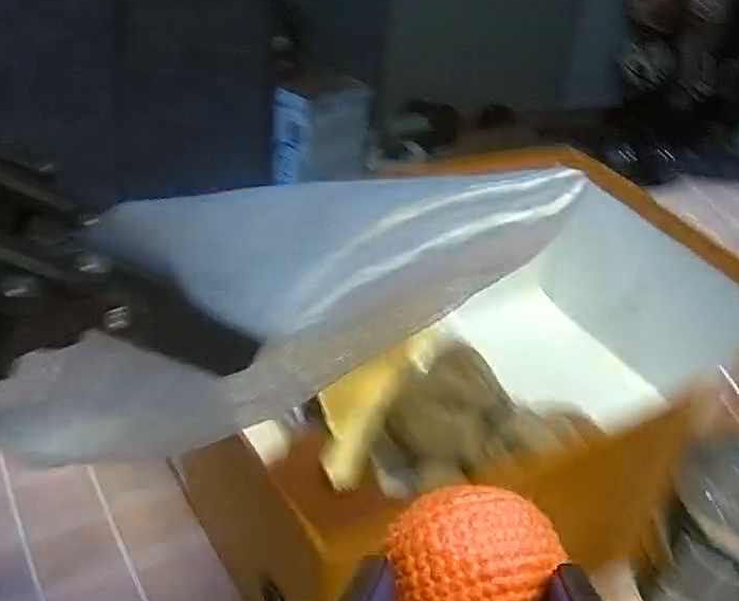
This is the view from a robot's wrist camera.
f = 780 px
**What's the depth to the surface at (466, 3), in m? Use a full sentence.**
From the lens, the surface at (466, 3) is about 2.35 metres away.

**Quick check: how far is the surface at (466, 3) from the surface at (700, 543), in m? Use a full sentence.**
The straight-line distance between the surface at (466, 3) and the surface at (700, 543) is 2.34 metres.

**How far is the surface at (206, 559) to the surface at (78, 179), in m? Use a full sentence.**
A straight line from the surface at (206, 559) to the surface at (78, 179) would be 1.52 metres long.

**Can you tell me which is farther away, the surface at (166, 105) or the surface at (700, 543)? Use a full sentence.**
As for the surface at (166, 105) and the surface at (700, 543), the farther away is the surface at (166, 105).

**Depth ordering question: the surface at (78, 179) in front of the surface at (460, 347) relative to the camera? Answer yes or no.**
No

